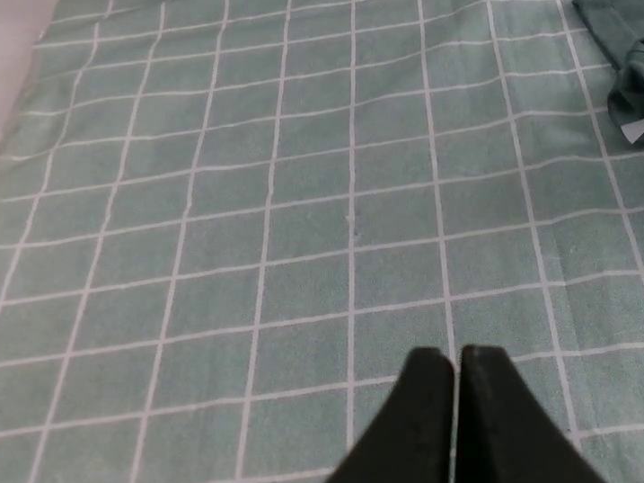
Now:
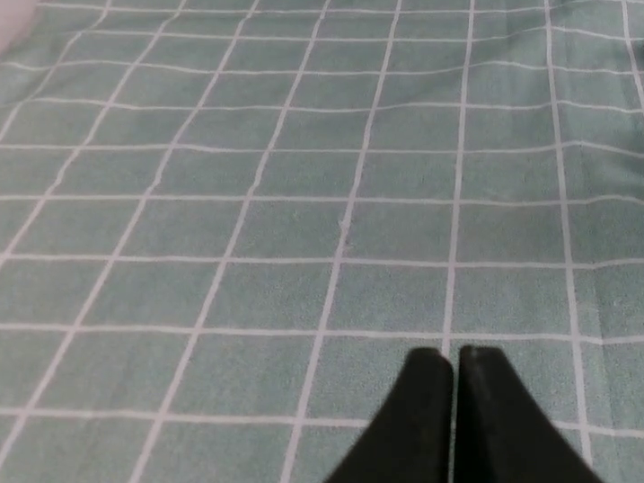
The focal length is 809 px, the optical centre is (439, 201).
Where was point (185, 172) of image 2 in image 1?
[210, 192]
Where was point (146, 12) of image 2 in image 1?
[132, 38]
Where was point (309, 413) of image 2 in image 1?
[356, 377]
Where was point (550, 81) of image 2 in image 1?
[496, 54]
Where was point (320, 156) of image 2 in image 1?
[317, 158]
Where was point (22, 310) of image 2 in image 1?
[116, 334]
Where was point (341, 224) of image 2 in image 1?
[348, 218]
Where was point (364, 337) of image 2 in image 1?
[385, 311]
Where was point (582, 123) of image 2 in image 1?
[528, 92]
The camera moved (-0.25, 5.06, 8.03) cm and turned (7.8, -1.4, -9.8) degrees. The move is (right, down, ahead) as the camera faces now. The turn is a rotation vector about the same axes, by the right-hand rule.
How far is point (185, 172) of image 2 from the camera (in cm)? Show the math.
In image 1: (210, 192)
Lens distortion: small
Corrected for the turn = (210, 192) rotated by (-7.8, 1.4, 9.8) degrees = (226, 265)
Disparity in y = 265 - 172 = 93 px
Pixels from centre = 265 - 201 = 64 px
Depth = (focal length · move down - pixels from centre · move ahead) / disparity = (809 · 5.06 - 64 · 8.03) / 93 = (4093.54 - 513.92) / 93 = 3579.62 / 93 = 38.5 cm
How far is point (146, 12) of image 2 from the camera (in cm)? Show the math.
In image 1: (132, 38)
Lens distortion: small
Corrected for the turn = (132, 38) rotated by (-7.8, 1.4, 9.8) degrees = (183, 104)
Disparity in y = 104 - 12 = 92 px
Pixels from centre = 104 - 201 = -97 px
Depth = (focal length · move down - pixels from centre · move ahead) / disparity = (809 · 5.06 - (-97) · 8.03) / 92 = (4093.54 - (-778.91)) / 92 = 4872.45 / 92 = 53.0 cm
